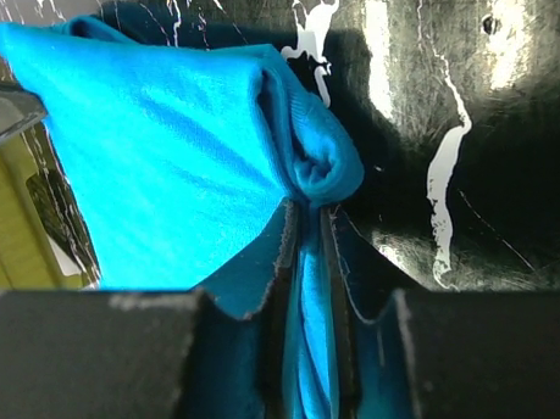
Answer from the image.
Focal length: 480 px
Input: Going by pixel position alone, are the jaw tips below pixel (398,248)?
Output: no
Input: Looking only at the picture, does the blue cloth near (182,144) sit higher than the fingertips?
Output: yes
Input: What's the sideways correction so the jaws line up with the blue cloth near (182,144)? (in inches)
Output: left 1.7 inches
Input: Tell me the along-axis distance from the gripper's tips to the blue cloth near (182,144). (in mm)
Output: 22 millimetres
